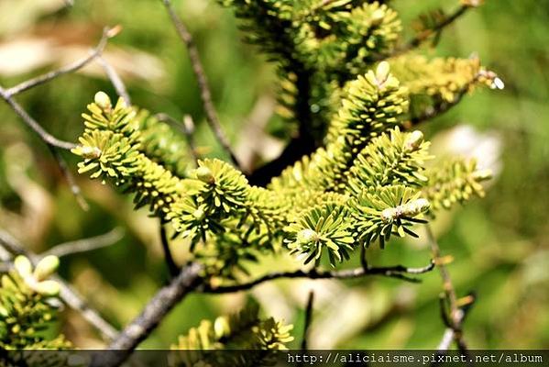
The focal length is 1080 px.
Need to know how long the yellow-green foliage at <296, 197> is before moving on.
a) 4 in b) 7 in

b) 7 in

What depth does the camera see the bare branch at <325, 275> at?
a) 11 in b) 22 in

b) 22 in

